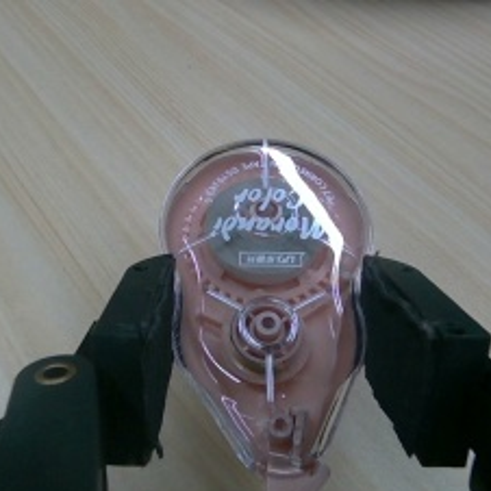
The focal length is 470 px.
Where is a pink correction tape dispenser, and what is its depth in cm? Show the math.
Location: (263, 224)
Edges: (265, 142), (265, 474)
Apparent span = 474 − 142 = 332 px
Physical span ≈ 6.6 cm
Depth = focal length × physical span / apparent span = 470 × 6.6 / 332 = 9.3 cm
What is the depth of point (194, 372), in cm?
8.6
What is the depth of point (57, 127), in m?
0.199
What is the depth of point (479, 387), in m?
0.070
